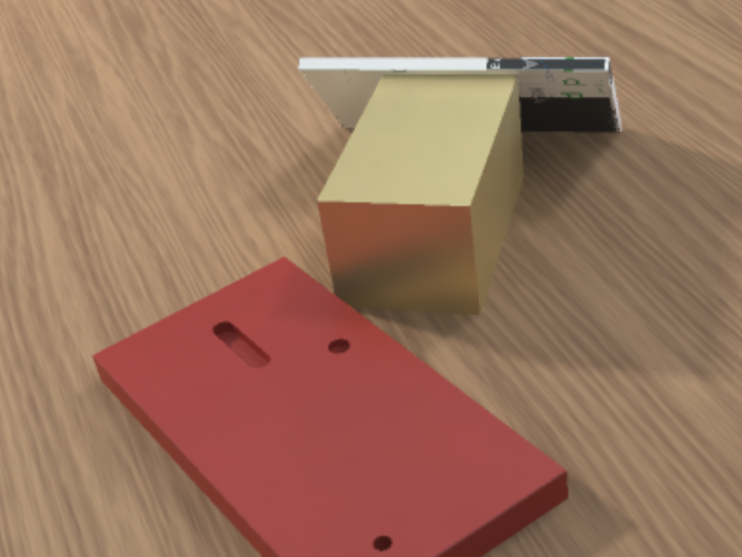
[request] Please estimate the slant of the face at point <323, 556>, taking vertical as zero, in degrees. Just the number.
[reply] 90
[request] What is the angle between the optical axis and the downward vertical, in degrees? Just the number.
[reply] 54
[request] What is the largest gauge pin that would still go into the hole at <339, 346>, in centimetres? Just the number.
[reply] 0.9
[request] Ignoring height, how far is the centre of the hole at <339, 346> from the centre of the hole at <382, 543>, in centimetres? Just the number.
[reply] 10.9
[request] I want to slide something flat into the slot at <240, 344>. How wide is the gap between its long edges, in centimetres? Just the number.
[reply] 0.9
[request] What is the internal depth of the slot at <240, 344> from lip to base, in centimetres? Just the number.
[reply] 0.5
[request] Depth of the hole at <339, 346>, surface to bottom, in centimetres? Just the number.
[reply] 0.4
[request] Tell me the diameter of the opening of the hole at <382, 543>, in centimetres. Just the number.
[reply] 0.7
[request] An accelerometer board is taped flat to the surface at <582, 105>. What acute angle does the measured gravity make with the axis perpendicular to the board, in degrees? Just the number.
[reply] 52
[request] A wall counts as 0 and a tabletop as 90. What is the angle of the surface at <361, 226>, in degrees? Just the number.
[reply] 0
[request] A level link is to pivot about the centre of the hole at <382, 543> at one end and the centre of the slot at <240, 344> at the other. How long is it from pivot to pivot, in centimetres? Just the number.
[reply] 13.0
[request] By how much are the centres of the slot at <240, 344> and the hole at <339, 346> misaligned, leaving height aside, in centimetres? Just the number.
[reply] 4.2
